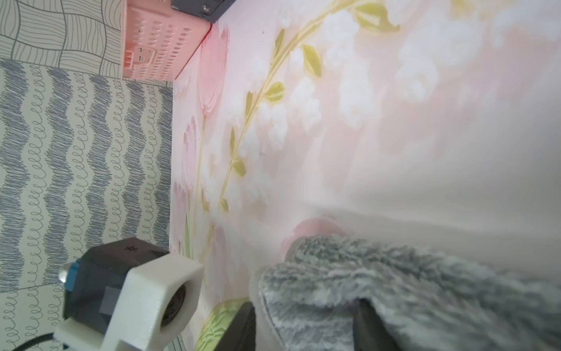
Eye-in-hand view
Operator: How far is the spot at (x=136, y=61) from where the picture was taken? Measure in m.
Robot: 0.387 m.
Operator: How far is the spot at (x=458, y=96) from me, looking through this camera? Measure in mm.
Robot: 81 mm.
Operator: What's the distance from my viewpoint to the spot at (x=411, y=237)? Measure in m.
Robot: 0.097 m.
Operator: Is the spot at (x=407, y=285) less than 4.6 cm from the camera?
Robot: No.
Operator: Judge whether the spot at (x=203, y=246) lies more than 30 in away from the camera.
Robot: No.
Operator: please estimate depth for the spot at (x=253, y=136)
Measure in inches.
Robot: 8.4 in.
